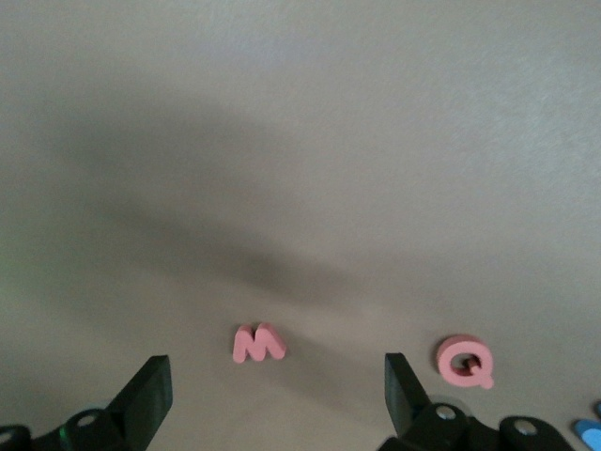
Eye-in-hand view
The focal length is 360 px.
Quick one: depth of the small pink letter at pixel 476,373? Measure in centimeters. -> 22.4 cm
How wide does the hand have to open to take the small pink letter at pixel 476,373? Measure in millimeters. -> 32 mm
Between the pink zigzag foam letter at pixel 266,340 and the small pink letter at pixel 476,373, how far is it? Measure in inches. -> 5.3 in
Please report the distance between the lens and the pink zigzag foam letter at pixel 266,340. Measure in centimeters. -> 24.0 cm
